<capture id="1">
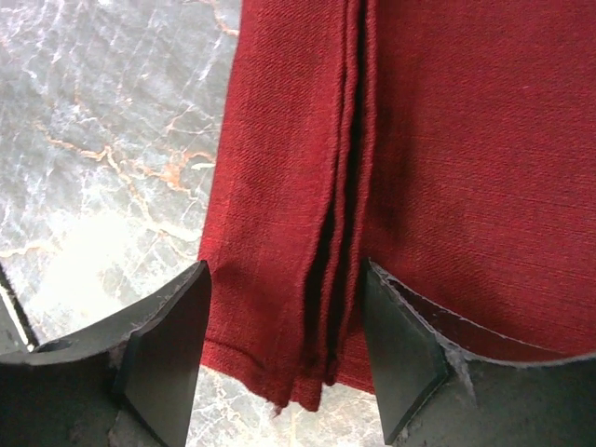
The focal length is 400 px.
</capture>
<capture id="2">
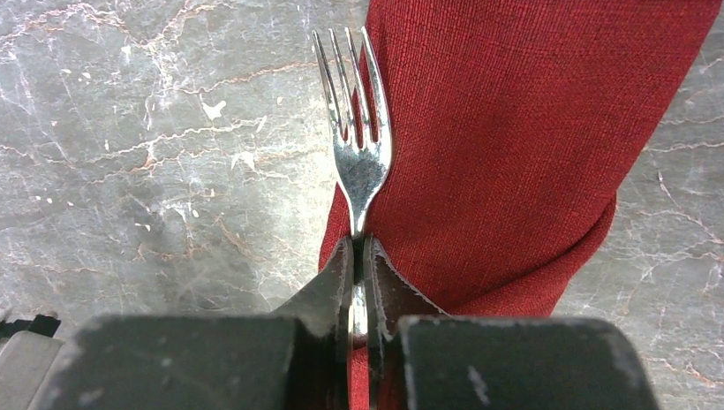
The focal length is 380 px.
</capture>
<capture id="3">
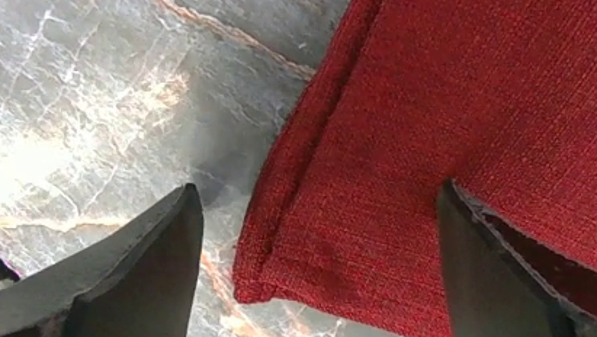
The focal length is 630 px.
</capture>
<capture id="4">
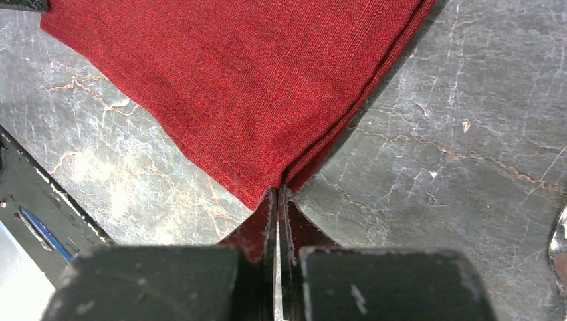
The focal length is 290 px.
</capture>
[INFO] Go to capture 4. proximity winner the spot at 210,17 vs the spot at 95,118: the spot at 210,17
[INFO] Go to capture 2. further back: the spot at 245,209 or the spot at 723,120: the spot at 245,209
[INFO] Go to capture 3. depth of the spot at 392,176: 14.5cm
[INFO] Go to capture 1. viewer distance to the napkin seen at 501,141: 13.2cm
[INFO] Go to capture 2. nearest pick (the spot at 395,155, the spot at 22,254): the spot at 395,155
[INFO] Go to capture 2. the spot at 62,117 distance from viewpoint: 18.4cm
